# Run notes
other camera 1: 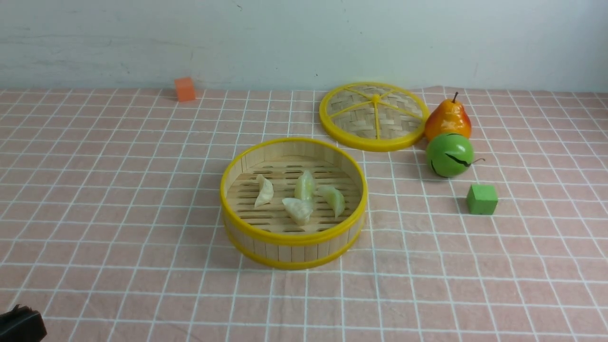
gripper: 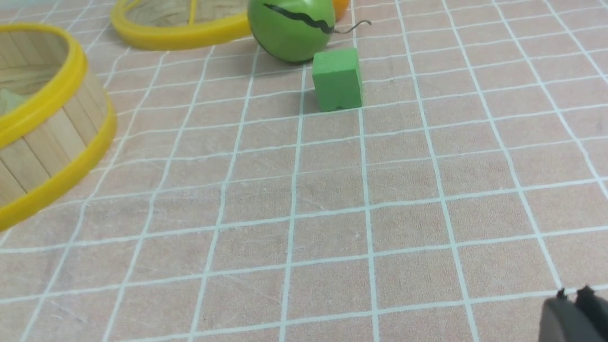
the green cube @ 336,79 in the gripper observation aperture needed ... 4 cm.
